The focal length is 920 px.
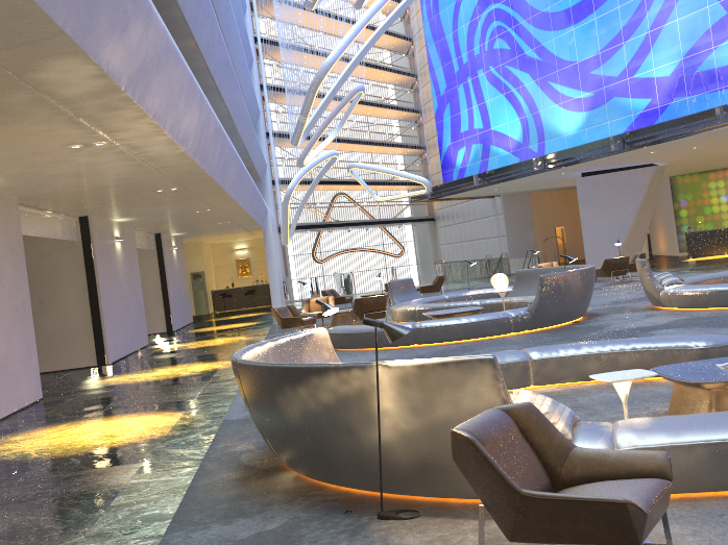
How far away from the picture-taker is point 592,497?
4.21 meters

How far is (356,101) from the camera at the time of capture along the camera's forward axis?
35857 millimetres

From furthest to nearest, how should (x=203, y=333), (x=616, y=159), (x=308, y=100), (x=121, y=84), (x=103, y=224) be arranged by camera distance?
(x=616, y=159) → (x=308, y=100) → (x=203, y=333) → (x=103, y=224) → (x=121, y=84)

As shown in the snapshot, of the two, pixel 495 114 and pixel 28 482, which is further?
pixel 495 114

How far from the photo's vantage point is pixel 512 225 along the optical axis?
52.2 m

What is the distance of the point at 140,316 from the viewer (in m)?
25.4

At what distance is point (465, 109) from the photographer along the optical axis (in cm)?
4416

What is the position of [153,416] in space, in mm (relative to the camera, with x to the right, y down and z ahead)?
(-2704, 1851, 11787)

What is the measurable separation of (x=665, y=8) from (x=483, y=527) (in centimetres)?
2944

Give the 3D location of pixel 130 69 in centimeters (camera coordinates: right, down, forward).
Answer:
(-211, -184, 825)

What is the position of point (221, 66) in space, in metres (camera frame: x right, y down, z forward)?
(-3.19, -4.62, 20.51)

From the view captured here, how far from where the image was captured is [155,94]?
9.62 metres

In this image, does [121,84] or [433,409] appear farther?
[121,84]

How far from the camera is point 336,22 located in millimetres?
57817

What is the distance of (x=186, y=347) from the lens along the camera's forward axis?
23.4m

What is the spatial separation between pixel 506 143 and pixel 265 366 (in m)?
35.6

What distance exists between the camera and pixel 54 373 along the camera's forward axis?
2029 cm

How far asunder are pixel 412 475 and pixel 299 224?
1792 inches

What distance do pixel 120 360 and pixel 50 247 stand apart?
10.5 ft

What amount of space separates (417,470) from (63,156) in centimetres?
754

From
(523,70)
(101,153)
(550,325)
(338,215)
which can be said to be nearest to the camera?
(101,153)

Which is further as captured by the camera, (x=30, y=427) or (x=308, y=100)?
(x=308, y=100)

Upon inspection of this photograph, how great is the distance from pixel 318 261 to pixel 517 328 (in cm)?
4877
